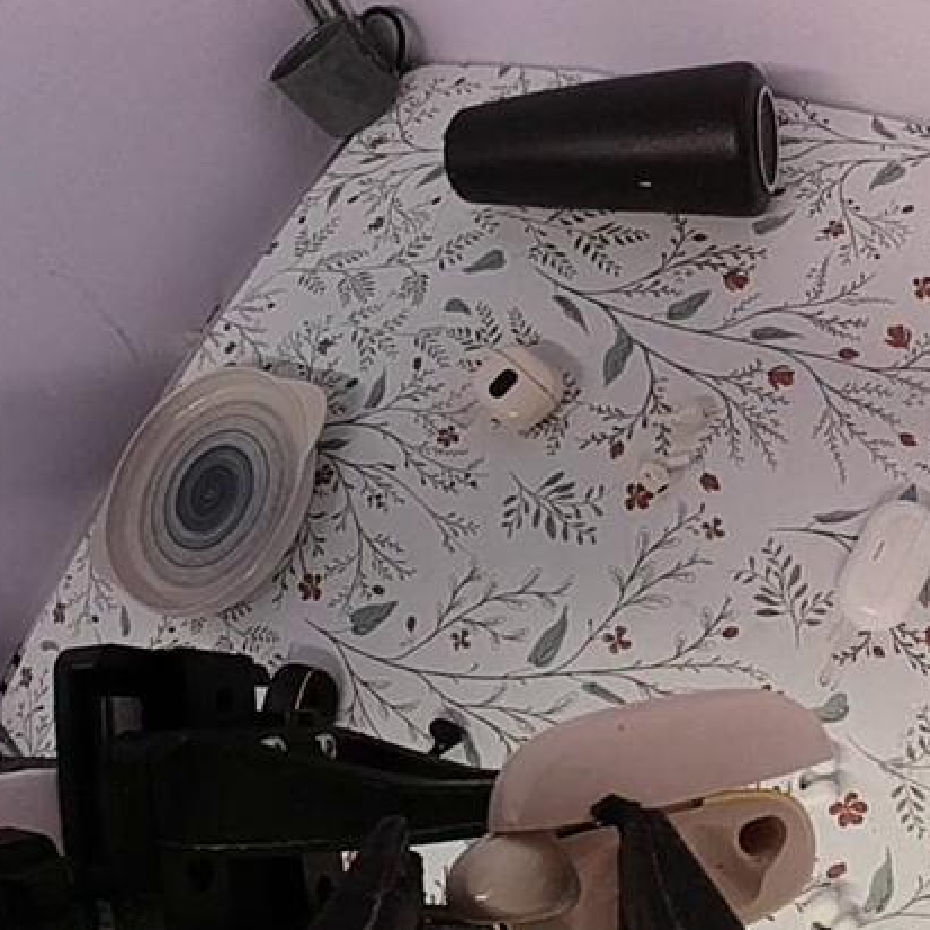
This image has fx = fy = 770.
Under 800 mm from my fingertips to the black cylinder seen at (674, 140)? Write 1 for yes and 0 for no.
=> 1
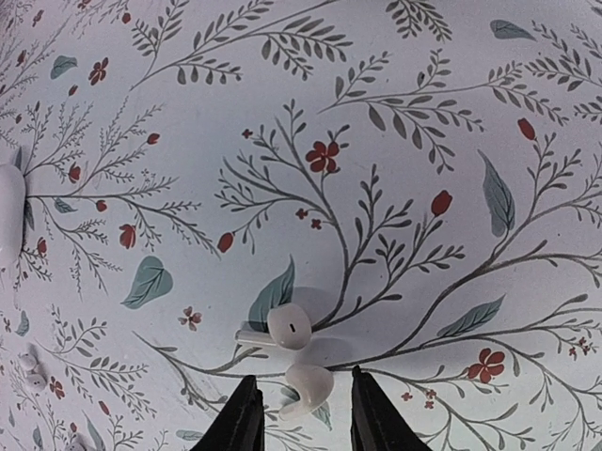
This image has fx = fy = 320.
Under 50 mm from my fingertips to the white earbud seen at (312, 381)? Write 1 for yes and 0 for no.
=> 1
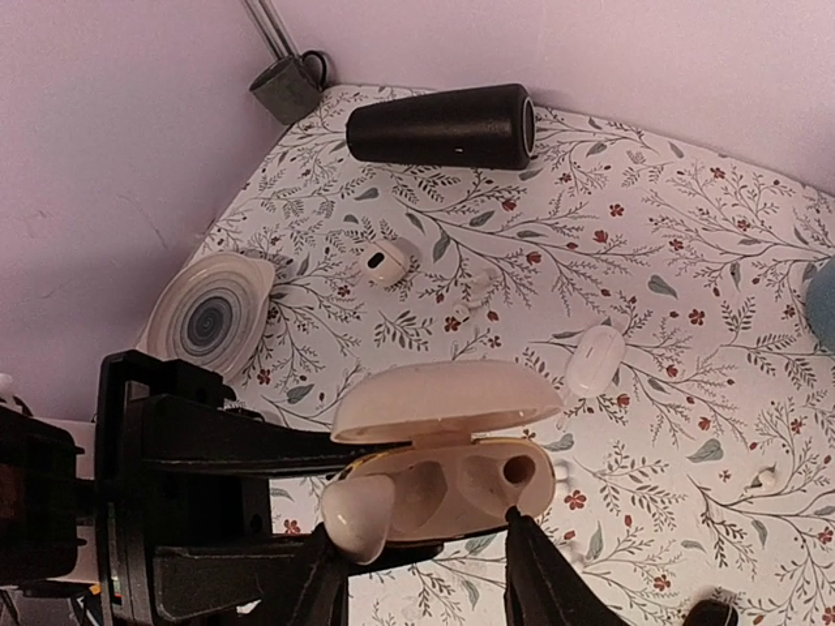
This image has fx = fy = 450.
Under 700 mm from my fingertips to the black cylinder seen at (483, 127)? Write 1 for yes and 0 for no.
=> 1
